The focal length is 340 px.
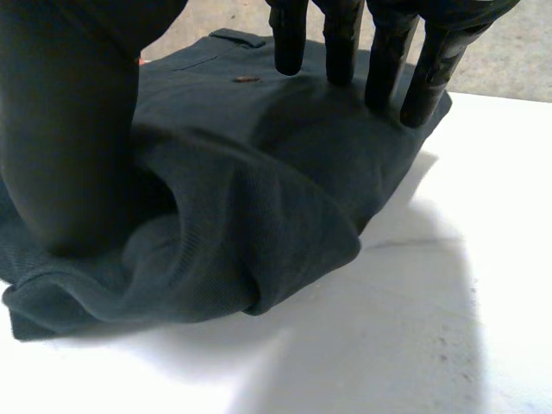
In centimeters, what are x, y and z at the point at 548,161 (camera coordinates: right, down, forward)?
(20.7, -3.2, 25.3)

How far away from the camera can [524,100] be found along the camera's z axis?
518mm

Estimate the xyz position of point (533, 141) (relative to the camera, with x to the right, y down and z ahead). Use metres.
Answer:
(0.232, -0.056, 0.300)

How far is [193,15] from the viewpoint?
2.398 feet

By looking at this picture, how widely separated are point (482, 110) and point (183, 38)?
2.086 ft

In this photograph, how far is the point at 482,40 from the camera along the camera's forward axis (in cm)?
51.3

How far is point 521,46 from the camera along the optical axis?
0.49 m

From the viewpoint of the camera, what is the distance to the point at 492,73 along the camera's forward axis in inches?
20.65

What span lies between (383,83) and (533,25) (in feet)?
1.70

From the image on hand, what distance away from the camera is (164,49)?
0.80 meters

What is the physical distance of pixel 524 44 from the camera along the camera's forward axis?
1.617ft

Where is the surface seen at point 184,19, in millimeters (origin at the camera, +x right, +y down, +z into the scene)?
(-196, -409, 745)

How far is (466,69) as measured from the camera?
1.766 ft

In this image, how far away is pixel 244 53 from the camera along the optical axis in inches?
8.64
